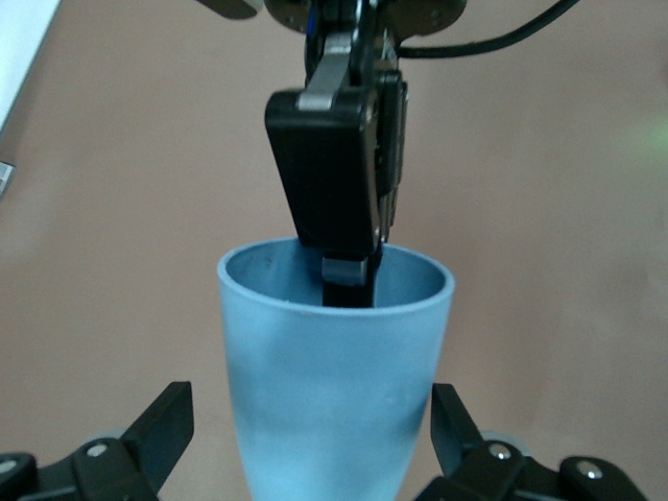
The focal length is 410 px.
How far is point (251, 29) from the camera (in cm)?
60.8
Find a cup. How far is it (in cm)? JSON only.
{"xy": [330, 383], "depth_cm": 12.5}
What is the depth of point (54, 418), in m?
0.54
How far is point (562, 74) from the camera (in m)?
0.62
